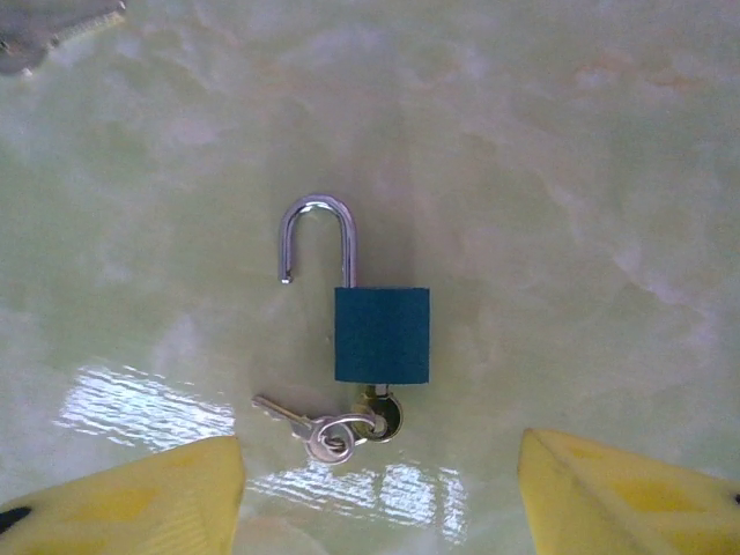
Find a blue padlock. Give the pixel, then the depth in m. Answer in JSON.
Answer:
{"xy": [382, 333], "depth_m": 0.113}

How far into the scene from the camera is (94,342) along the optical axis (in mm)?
123

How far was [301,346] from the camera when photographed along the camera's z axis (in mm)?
124

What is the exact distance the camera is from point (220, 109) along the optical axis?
122 mm

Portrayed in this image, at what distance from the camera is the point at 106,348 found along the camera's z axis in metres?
0.12

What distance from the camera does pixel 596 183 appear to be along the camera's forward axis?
0.405ft

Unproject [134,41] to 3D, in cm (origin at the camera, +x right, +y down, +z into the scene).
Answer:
(-6.5, -6.4, 12.1)

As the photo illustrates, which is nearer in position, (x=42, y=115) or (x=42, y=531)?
(x=42, y=531)

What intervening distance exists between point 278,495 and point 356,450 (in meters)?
0.03

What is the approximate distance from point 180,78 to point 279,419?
9.7cm

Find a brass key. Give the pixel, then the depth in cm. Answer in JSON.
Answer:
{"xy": [379, 414], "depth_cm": 12.0}

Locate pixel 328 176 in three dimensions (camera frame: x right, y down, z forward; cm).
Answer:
(-1.2, -2.8, 12.3)

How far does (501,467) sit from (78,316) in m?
0.12

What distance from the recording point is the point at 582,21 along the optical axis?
0.401ft

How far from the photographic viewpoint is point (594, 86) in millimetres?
123

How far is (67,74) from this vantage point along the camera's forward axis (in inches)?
4.77

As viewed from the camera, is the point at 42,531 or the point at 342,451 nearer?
the point at 42,531

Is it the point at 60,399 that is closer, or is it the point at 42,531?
the point at 42,531

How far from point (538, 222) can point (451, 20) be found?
0.06m
